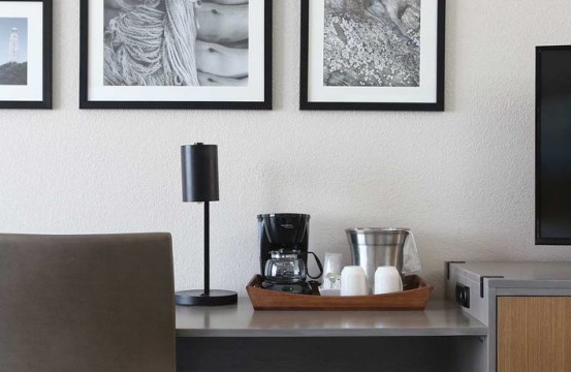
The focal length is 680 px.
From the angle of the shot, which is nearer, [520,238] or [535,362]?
[535,362]

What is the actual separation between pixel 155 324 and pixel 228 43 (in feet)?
3.39

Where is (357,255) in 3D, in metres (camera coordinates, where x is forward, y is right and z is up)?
(1.97, 0.21, -0.20)

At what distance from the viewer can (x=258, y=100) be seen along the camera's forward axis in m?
2.15

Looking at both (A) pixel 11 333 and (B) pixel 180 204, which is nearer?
(A) pixel 11 333

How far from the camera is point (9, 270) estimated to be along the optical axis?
1.43m

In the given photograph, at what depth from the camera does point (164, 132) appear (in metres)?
2.17

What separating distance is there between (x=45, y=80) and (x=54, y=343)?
3.32 feet

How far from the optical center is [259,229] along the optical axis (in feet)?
6.61

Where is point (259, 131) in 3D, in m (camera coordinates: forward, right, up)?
(2.17, -0.08, 0.17)

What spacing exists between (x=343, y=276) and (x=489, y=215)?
0.60 meters

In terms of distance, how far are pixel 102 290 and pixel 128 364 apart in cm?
17

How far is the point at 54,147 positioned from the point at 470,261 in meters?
1.36

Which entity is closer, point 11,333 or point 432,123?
point 11,333

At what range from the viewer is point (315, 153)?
7.11ft

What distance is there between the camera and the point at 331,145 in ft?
7.11

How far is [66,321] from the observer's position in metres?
1.44

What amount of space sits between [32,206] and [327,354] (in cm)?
104

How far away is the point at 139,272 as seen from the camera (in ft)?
4.72

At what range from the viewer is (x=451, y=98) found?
216 cm

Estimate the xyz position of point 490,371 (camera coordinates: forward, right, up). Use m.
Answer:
(1.56, 0.48, -0.43)
